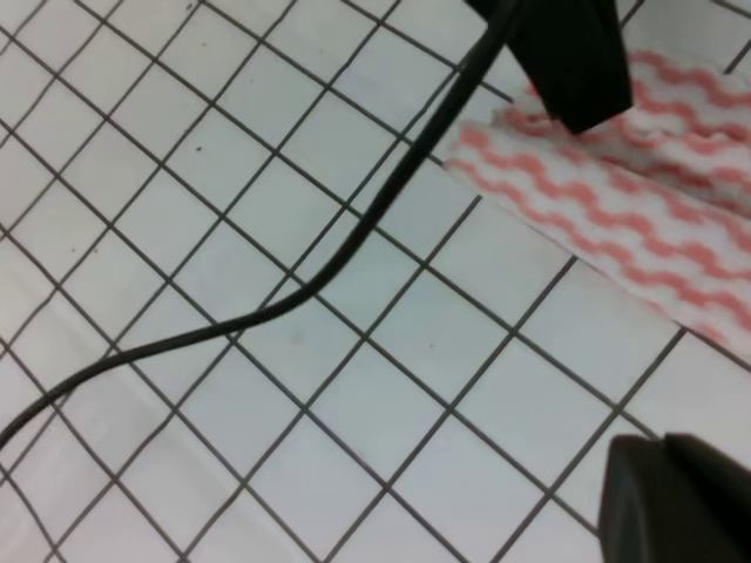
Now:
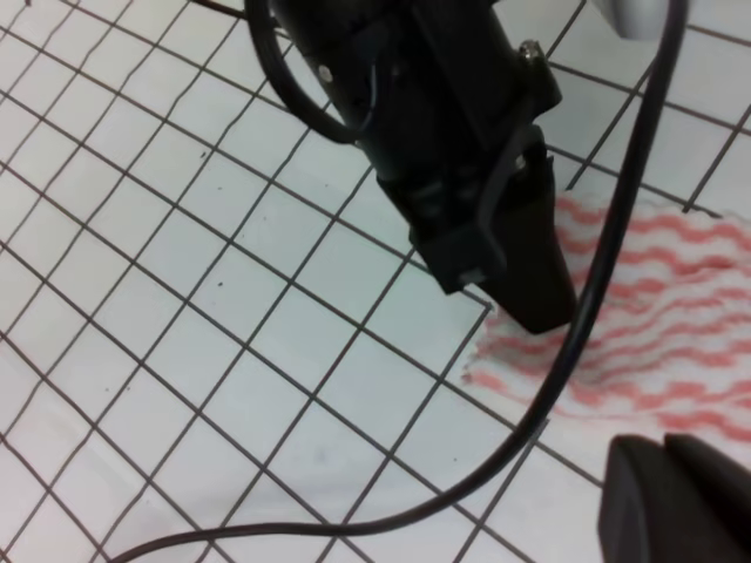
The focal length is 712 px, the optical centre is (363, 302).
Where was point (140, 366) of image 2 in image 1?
[109, 228]
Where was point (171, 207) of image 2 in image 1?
[151, 61]
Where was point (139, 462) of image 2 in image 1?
[102, 326]
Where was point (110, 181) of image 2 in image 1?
[87, 29]
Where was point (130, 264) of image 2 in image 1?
[104, 120]
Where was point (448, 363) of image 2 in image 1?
[434, 247]
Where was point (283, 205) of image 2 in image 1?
[273, 68]
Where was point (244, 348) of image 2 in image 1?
[221, 219]
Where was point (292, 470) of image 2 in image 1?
[263, 346]
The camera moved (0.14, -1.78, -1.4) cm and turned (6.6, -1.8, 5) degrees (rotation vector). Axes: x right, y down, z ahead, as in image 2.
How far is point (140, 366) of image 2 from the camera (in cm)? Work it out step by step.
Same point in image 1: (109, 228)
Lens distortion: small
With the camera's turn undone = (109, 228) rotated by (-6.6, 1.8, -5) degrees = (133, 332)
Parallax in y = 332 - 366 = -34 px
Pixels from centre = 332 - 302 = 30 px
Depth = (focal length × move down - pixels from centre × move ahead) / parallax = (712 × (-1.78) - 30 × (-1.4)) / (-34) = (-1267.36 - (-42)) / (-34) = -1225.36 / (-34) = 36.0 cm
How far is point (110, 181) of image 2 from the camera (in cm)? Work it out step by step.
Same point in image 1: (87, 29)
Lens distortion: small
With the camera's turn undone = (87, 29) rotated by (-6.6, 1.8, -5) degrees = (103, 145)
Parallax in y = 145 - 181 = -36 px
Pixels from centre = 145 - 302 = -157 px
Depth = (focal length × move down - pixels from centre × move ahead) / parallax = (712 × (-1.78) - (-157) × (-1.4)) / (-36) = (-1267.36 - 219.8) / (-36) = -1487.16 / (-36) = 41.3 cm
